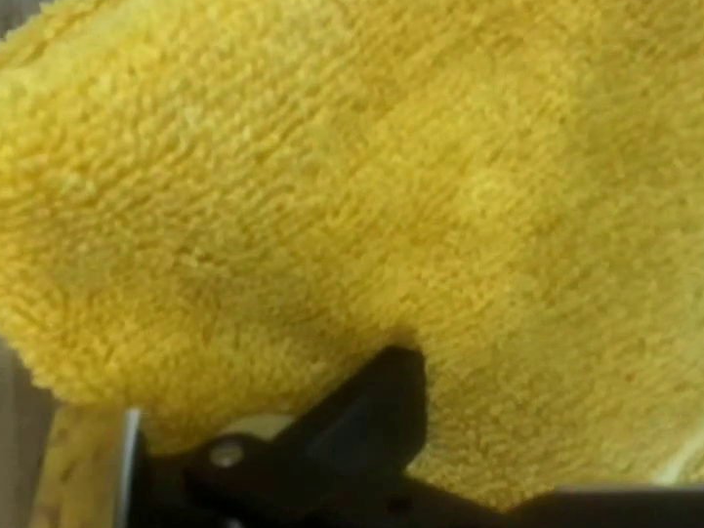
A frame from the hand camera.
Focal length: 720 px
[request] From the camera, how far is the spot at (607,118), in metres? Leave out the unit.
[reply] 0.12
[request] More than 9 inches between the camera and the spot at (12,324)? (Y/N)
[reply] N
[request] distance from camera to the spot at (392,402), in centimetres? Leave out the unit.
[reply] 12
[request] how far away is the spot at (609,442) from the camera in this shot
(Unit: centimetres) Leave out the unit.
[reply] 14
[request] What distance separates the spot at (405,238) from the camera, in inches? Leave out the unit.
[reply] 5
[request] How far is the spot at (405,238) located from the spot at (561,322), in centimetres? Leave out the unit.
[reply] 3
